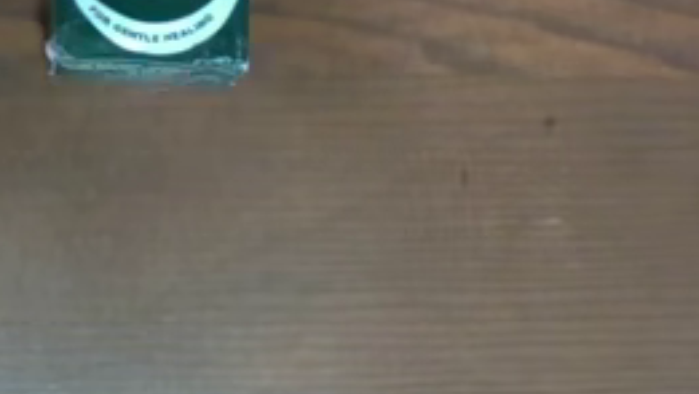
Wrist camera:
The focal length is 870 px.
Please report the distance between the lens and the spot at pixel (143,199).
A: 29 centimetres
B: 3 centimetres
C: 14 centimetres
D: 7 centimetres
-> A
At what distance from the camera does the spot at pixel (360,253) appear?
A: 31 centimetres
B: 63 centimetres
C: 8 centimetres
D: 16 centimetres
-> A
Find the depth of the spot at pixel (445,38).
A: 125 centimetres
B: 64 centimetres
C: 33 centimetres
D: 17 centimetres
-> C
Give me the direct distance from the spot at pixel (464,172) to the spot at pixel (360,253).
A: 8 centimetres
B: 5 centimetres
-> B
